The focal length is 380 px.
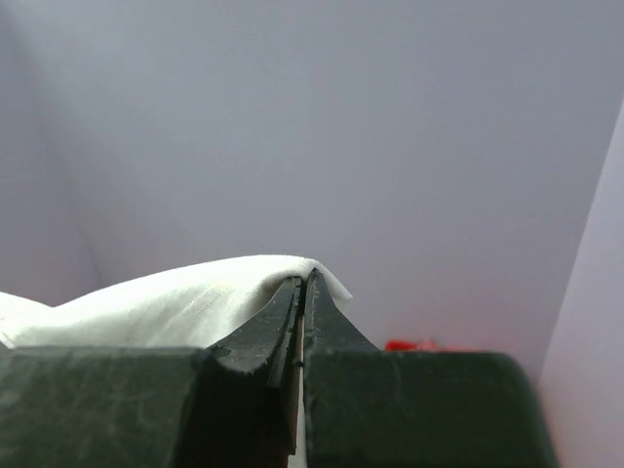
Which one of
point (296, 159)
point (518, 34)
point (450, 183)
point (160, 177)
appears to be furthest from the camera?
point (160, 177)

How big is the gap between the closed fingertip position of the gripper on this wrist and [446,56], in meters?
0.592

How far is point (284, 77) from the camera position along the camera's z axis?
69.9 cm

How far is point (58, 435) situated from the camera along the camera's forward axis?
0.096ft

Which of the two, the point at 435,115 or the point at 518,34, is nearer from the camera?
the point at 518,34

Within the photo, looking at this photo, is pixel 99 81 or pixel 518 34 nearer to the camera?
pixel 518 34

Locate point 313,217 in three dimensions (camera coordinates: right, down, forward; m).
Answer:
(-0.014, -0.031, 0.828)

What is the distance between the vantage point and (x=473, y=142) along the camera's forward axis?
66.9cm

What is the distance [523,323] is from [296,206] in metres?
0.545

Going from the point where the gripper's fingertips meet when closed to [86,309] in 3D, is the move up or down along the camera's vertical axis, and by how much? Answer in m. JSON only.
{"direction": "down", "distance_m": 0.020}

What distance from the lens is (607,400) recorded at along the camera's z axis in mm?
555

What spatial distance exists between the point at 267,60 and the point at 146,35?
251mm

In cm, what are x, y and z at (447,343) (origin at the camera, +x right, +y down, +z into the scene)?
(29.0, 25.4, 87.1)

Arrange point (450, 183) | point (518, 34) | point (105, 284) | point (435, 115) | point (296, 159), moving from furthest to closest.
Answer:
point (105, 284), point (296, 159), point (450, 183), point (435, 115), point (518, 34)

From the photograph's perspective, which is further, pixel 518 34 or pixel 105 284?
pixel 105 284

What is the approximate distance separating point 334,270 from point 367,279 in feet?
0.248

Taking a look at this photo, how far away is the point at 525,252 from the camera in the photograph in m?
0.740

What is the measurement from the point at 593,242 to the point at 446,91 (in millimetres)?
360

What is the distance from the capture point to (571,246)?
71.1 cm

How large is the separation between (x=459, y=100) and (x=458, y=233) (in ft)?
0.837

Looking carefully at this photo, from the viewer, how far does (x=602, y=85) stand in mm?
579

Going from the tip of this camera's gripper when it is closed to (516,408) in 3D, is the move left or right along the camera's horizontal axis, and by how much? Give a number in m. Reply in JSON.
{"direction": "right", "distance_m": 0.021}

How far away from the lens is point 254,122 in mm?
759

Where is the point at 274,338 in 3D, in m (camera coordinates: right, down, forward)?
(-0.010, 0.023, 0.081)

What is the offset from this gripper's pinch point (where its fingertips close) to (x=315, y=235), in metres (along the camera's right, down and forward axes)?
(-0.005, -0.011, 0.698)

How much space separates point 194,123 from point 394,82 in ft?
1.361

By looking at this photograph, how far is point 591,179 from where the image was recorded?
64.8cm
